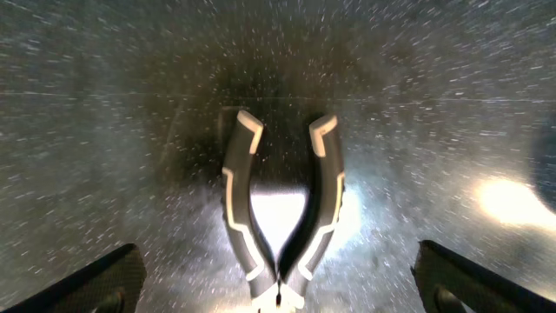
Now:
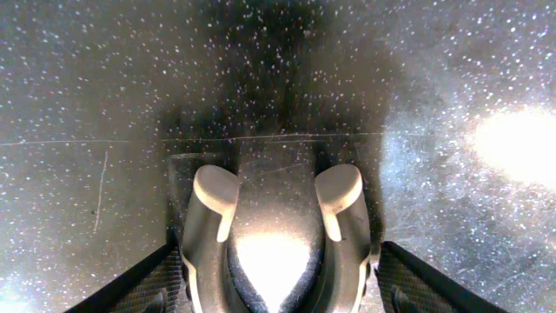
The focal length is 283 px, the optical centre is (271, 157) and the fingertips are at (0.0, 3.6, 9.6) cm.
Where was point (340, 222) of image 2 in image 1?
[324, 141]
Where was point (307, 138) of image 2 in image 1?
[304, 100]
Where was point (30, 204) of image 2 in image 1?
[125, 136]
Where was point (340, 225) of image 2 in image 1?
[324, 144]
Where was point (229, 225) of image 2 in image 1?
[258, 142]
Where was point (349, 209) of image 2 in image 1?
[328, 135]
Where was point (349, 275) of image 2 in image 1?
[330, 178]
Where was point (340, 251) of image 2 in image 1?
[324, 164]
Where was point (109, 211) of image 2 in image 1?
[173, 145]
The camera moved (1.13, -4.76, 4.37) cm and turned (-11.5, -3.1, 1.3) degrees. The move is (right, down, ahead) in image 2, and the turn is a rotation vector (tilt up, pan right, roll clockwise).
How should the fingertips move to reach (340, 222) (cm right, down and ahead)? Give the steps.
Same point in image 1: (324, 141)
Lens distortion: small
Corrected for the turn = (324, 141) rotated by (11.5, 3.1, -1.3) degrees = (341, 81)
Shift in y = 81 - 222 = -141 px
Pixels from centre = 81 - 157 = -76 px
Depth = (focal length * move down - pixels from centre * move ahead) / shift = (283 * (-4.76) - (-76) * 4.37) / (-141) = (-1347.08 - (-332.12)) / (-141) = -1014.96 / (-141) = 7.2 cm
Right of the camera = (x - centre x) * depth / focal length = (340 - 271) * 7.2 / 283 = 1.8 cm
Down from the camera = (y - centre y) * depth / focal length = (222 - 157) * 7.2 / 283 = 1.7 cm
From the fingertips = (right, down, depth) - fingertips = (1.8, 1.7, 7.2) - (0.0, 3.6, 9.6) = (1.8, -1.9, -2.4) cm
If I closed now, would that point be between the fingertips? no
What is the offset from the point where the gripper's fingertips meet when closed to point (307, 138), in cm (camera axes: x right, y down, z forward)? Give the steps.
Same point in image 1: (304, 100)
Lens distortion: small
Corrected for the turn = (304, 100) rotated by (11.5, 3.1, -1.3) degrees = (320, 36)
Shift in y = 36 - 138 = -102 px
Pixels from centre = 36 - 157 = -121 px
Depth = (focal length * move down - pixels from centre * move ahead) / shift = (283 * (-4.76) - (-121) * 4.37) / (-102) = (-1347.08 - (-528.77)) / (-102) = -818.31 / (-102) = 8.0 cm
Right of the camera = (x - centre x) * depth / focal length = (307 - 271) * 8.0 / 283 = 1.0 cm
Down from the camera = (y - centre y) * depth / focal length = (138 - 157) * 8.0 / 283 = -0.5 cm
From the fingertips = (right, down, depth) - fingertips = (1.0, -0.5, 8.0) - (0.0, 3.6, 9.6) = (1.0, -4.1, -1.6) cm
If I closed now, would that point be between the fingertips? no
